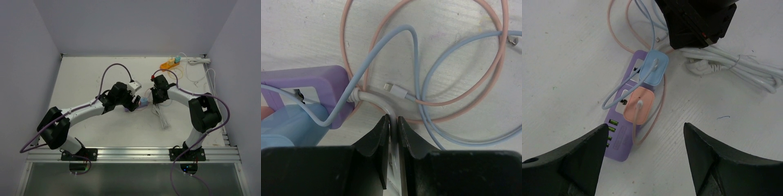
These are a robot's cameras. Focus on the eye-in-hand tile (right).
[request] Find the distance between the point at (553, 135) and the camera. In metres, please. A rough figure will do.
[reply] 0.23 metres
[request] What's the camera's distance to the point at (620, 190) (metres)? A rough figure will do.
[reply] 0.24 metres
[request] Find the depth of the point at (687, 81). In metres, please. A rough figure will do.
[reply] 0.27 metres
